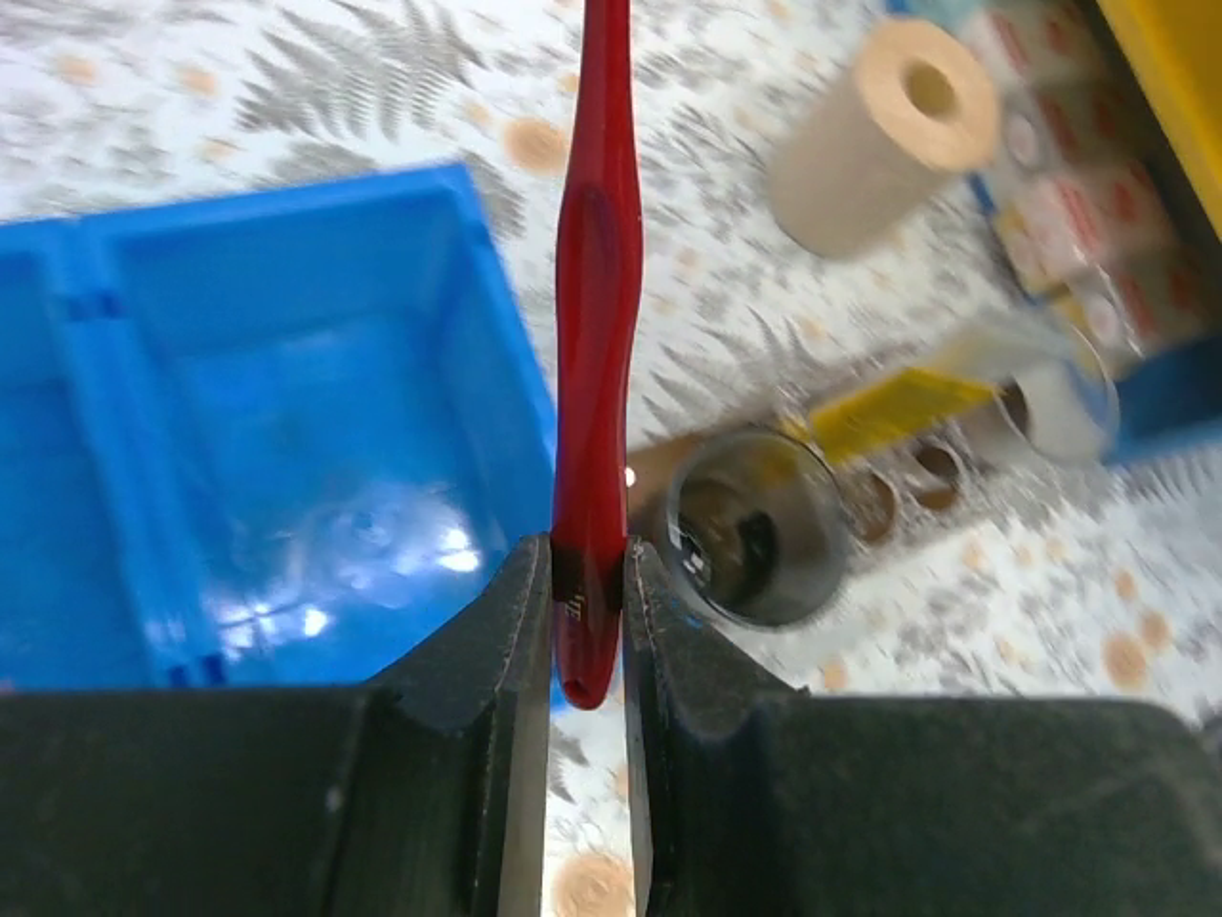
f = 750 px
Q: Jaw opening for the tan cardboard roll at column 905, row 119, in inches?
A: 3.5in, roughly.
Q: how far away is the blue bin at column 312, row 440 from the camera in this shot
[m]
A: 0.380m from the camera.
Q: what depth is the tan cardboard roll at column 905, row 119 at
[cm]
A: The depth is 42.6cm.
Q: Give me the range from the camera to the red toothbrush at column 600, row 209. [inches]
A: 4.2in.
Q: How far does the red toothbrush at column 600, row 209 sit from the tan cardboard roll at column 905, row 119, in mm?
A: It's about 401mm.
